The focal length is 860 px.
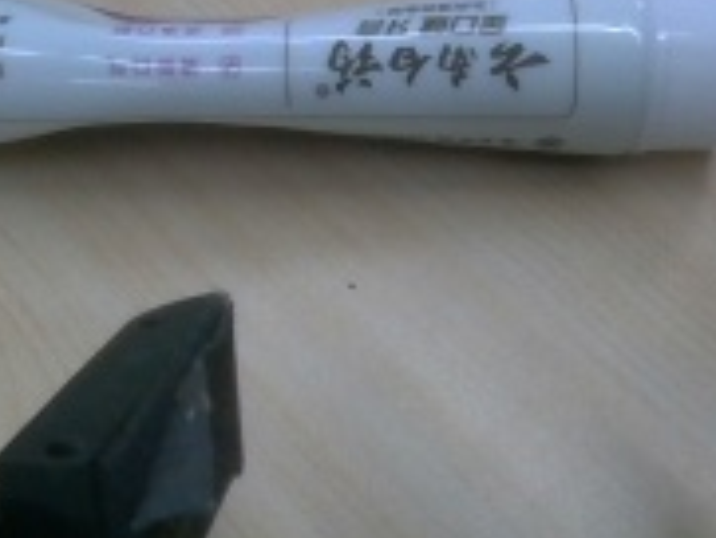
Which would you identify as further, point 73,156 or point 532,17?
point 73,156

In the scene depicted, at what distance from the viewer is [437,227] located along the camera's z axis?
0.15 m

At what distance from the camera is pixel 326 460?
13.0 centimetres

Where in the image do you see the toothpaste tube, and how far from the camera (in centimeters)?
(140, 61), 13.3 centimeters

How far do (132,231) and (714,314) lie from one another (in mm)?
100

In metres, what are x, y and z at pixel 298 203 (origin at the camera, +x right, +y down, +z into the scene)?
(-0.010, -0.011, 0.154)

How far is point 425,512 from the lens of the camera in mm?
125

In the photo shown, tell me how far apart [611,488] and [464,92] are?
0.06 m

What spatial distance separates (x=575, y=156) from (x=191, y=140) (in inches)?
2.77

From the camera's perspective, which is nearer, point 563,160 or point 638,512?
point 638,512

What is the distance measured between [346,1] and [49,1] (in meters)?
0.06

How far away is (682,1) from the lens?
13.4cm

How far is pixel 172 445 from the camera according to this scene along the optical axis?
7.8cm

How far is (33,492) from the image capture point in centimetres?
6.6

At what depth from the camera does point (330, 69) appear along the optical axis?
0.429 feet

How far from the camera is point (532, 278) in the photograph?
0.471 ft

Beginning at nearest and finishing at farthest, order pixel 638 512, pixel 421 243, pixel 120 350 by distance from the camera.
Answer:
pixel 120 350 → pixel 638 512 → pixel 421 243

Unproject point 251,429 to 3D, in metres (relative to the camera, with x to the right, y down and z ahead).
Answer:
(-0.016, 0.025, 0.134)
